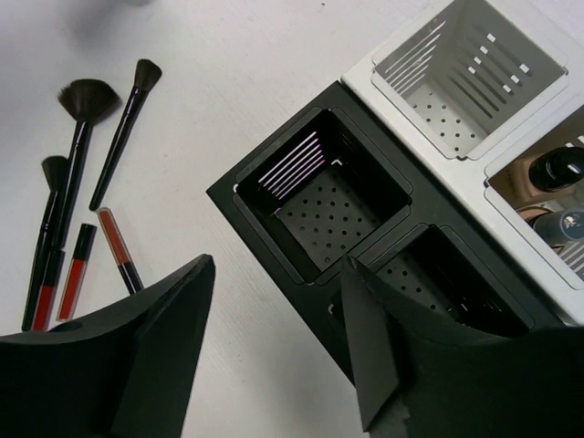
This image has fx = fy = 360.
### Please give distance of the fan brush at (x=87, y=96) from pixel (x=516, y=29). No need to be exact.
40 cm

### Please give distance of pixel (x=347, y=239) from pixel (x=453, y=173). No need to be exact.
13 cm

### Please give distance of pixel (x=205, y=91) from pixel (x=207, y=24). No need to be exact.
8 cm

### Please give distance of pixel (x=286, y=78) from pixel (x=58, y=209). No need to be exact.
28 cm

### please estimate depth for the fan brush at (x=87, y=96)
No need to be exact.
38 cm

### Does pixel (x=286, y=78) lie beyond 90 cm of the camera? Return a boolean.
False

